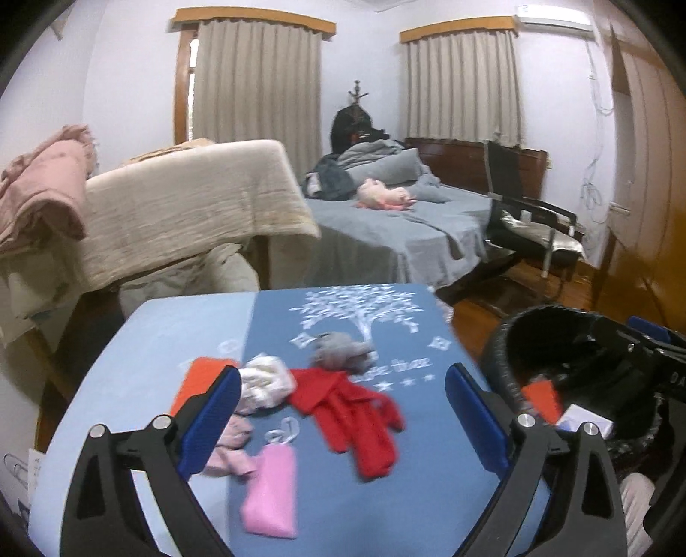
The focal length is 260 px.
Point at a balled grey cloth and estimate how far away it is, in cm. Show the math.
Pixel: (337, 352)
Edges: (314, 348), (371, 356)
Size in the image = √((371 - 314)² + (356 - 348)²) = 58 px
True size ≈ 6.6 cm
Distance from the camera = focal length · true size / size in the image = 260 · 6.6 / 58 = 29.6 cm
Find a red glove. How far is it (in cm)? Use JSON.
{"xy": [353, 416], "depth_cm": 23.2}
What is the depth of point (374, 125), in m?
2.922
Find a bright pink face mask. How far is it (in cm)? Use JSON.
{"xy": [268, 511], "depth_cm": 14.0}
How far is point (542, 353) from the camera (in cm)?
38.9
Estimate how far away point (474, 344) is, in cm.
106.7
